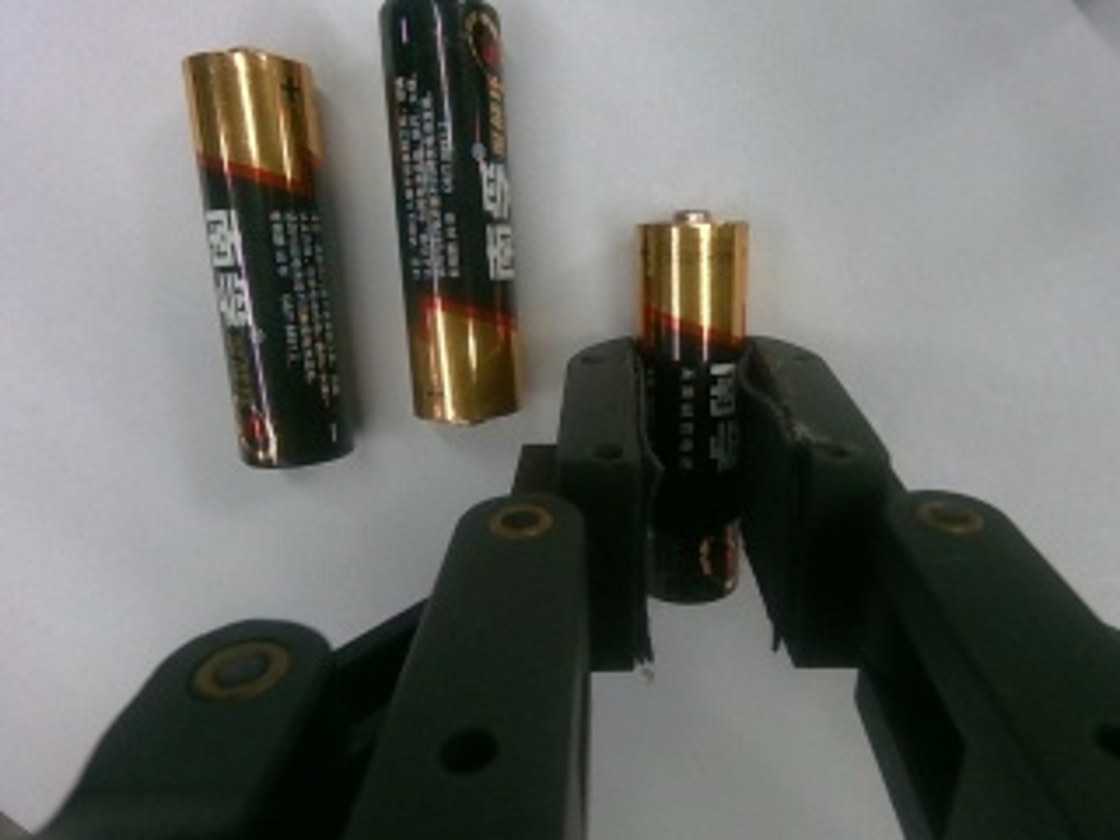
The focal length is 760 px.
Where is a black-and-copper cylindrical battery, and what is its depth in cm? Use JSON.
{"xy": [253, 117], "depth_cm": 8.8}
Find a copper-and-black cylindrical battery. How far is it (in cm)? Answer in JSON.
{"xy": [691, 250], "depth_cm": 8.3}
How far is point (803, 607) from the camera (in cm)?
7.6
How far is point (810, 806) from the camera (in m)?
0.12
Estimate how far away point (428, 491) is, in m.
0.11
